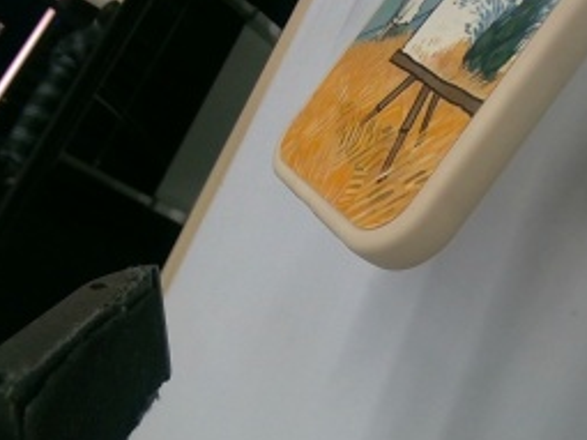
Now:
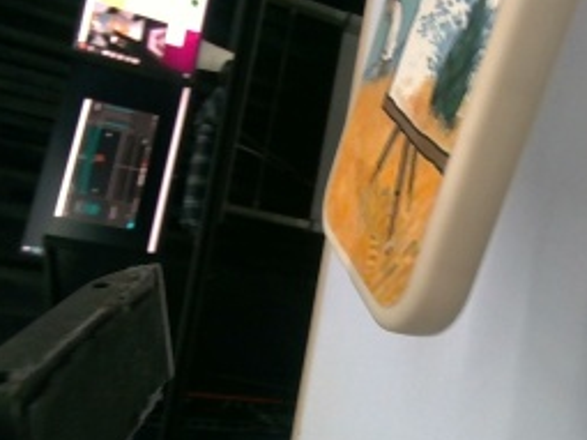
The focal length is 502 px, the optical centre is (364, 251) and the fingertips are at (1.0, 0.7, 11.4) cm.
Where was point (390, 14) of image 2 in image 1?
out of view
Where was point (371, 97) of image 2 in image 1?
[372, 53]
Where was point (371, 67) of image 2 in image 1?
[375, 29]
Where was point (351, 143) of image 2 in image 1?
[332, 90]
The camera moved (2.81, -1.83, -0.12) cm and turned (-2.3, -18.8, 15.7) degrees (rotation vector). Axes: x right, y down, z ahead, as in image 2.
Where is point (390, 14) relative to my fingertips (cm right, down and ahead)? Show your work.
In image 1: out of view, so can't triangulate
Estimated depth ≈ 13.6 cm
Right of the camera = (x - centre x) * depth / focal length = (390 - 364) * 13.6 / 502 = 0.7 cm
Down from the camera = (y - centre y) * depth / focal length = (14 - 251) * 13.6 / 502 = -6.4 cm
From the fingertips = (right, down, depth) - fingertips = (0.7, -6.4, 13.6) - (1.0, 0.7, 11.4) = (-0.3, -7.1, 2.2) cm
If I closed now, would that point be between the fingertips? no
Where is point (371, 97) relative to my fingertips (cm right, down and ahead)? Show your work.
In image 1: (372, 53)
Lens distortion: small
With the camera's turn undone = (372, 53) rotated by (2.3, 18.8, -15.7) degrees = (481, 3)
Parallax in x = 481 - 371 = 110 px
Pixels from centre = 481 - 364 = 117 px
Depth = (focal length * move right - pixels from centre * move ahead) / parallax = (502 * 2.81 - 117 * (-0.12)) / 110 = (1410.62 - (-14.04)) / 110 = 1424.66 / 110 = 13.0 cm
Right of the camera = (x - centre x) * depth / focal length = (371 - 364) * 13.0 / 502 = 0.2 cm
Down from the camera = (y - centre y) * depth / focal length = (97 - 251) * 13.0 / 502 = -4.0 cm
From the fingertips = (right, down, depth) - fingertips = (0.2, -4.0, 13.0) - (1.0, 0.7, 11.4) = (-0.8, -4.7, 1.6) cm
If I closed now, would that point be between the fingertips? no
